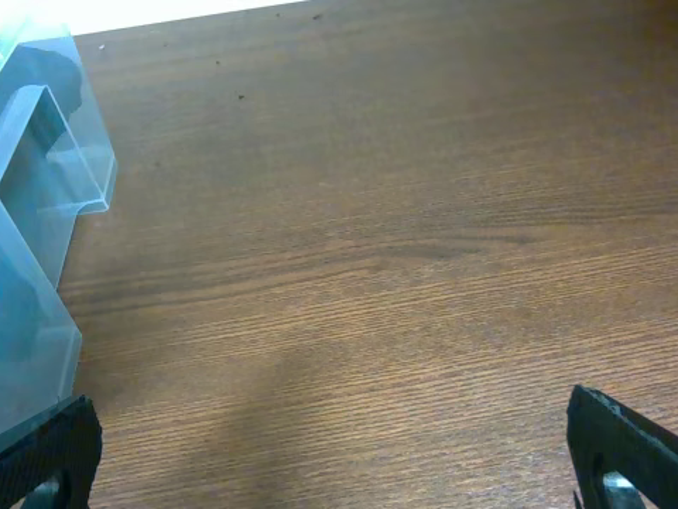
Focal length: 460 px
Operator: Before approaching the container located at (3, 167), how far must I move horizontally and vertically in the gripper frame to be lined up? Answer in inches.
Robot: The gripper should go 5.3 inches left and 0.9 inches up.
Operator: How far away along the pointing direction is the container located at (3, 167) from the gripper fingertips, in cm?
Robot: 12.1 centimetres along the approach axis.
